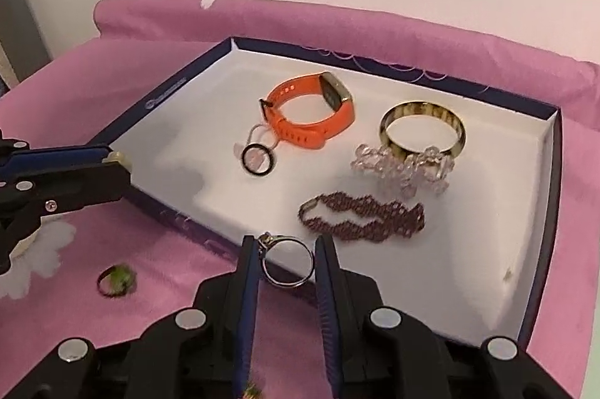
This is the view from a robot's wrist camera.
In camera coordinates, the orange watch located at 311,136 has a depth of 25.4 centimeters.
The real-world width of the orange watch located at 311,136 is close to 6.1 centimeters.
